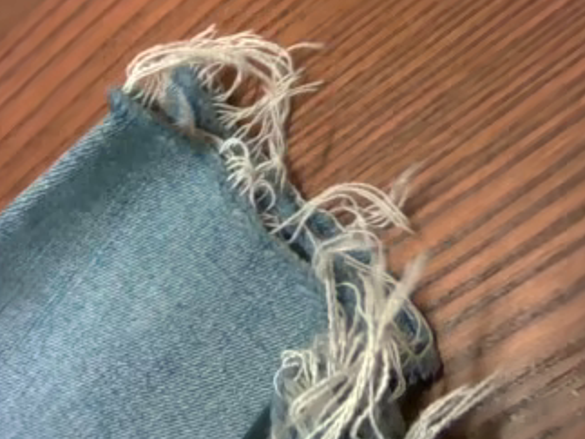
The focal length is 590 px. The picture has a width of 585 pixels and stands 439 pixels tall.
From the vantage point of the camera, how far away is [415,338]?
100mm

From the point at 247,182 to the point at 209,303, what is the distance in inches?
1.01

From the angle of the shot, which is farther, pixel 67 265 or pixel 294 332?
pixel 67 265

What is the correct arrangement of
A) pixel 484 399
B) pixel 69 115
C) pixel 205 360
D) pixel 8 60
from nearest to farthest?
pixel 484 399
pixel 205 360
pixel 69 115
pixel 8 60

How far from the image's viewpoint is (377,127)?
0.118m

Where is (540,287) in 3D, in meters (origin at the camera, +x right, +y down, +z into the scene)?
(0.041, 0.011, 0.094)

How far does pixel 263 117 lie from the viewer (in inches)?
5.09

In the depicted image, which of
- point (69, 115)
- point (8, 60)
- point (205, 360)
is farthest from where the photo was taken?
point (8, 60)

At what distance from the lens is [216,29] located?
149 mm

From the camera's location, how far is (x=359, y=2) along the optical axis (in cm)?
13.0

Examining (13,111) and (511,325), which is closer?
(511,325)

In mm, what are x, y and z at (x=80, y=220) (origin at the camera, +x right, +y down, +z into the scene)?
(-47, 0, 135)

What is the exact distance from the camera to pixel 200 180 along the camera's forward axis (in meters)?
0.127

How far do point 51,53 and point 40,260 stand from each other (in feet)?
0.240

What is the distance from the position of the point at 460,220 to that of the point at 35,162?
119 mm

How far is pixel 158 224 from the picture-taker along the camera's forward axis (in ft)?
0.419

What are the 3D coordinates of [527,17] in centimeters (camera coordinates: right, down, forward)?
(4.6, -3.9, 11.0)

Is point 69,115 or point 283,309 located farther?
point 69,115

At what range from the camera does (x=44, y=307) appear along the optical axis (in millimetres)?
135

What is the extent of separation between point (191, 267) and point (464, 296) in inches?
2.16

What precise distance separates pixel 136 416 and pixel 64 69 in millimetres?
104

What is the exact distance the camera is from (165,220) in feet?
0.418

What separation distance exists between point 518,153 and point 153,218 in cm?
7.6
